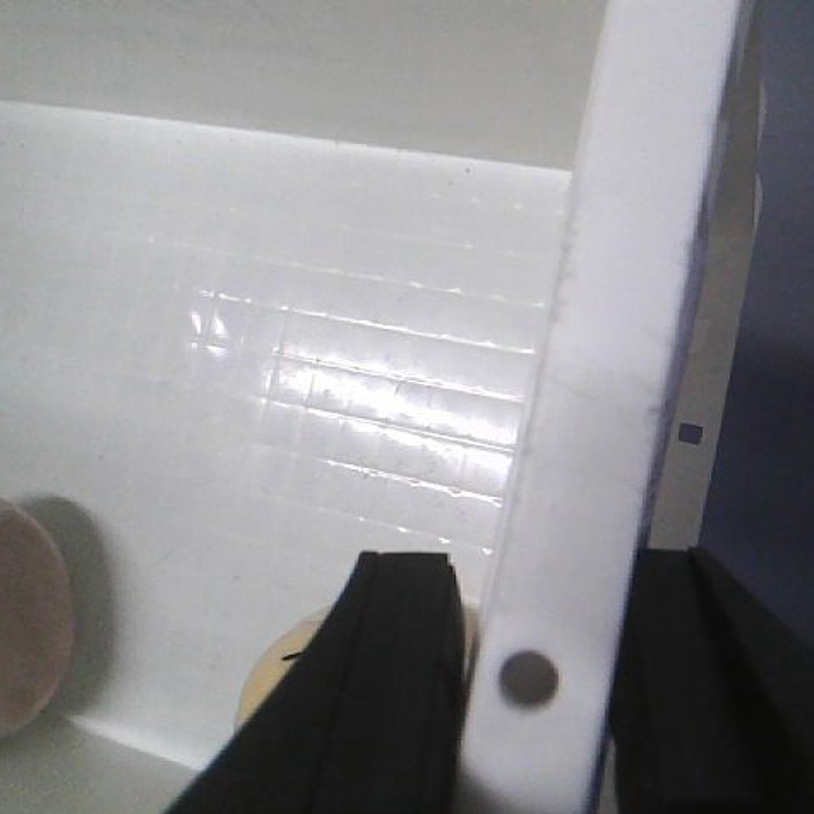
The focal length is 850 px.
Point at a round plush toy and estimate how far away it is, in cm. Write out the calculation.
Position in the image: (26, 586)
Opposite edges: (28, 516), (28, 722)
Size in the image = 722 − 516 = 206 px
Real size ≈ 7.9 cm
Distance from the camera = focal length × real size ÷ size in the image = 850 × 7.9 ÷ 206 = 32.6 cm
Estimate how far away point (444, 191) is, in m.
0.344
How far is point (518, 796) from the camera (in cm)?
7.8
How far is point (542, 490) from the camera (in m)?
0.086
